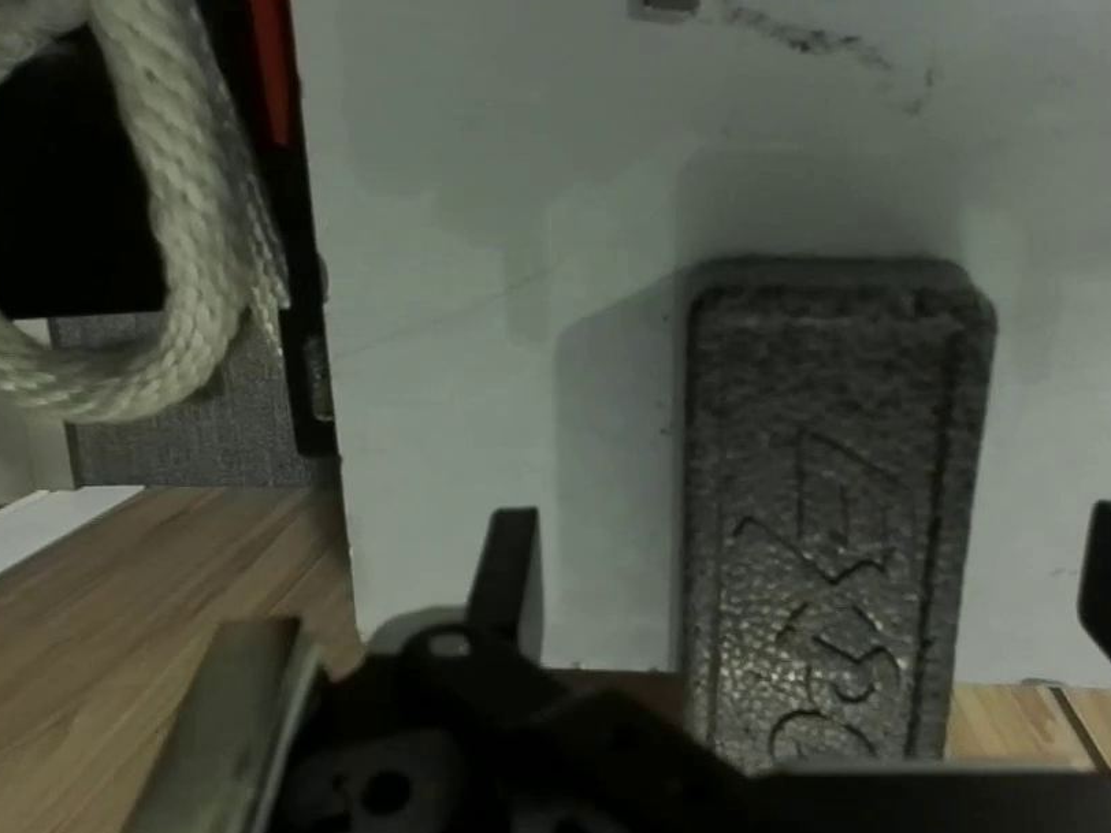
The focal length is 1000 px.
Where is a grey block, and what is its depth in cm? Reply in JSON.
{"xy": [836, 344], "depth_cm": 16.5}
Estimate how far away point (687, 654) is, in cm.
19.0
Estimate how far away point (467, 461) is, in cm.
20.9
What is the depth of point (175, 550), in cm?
103.1
